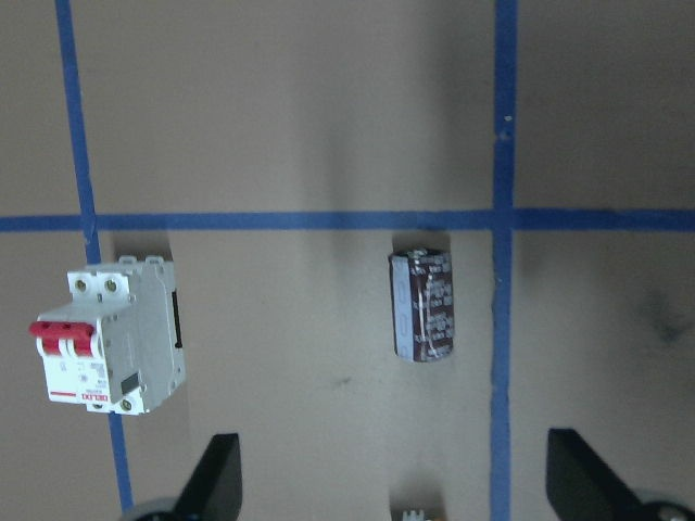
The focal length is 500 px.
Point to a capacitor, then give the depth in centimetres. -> 421,305, 24.0 cm
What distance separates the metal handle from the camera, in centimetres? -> I'd need a view that shows the metal handle, and this one doesn't.
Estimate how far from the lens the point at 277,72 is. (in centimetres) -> Around 26.5 cm.
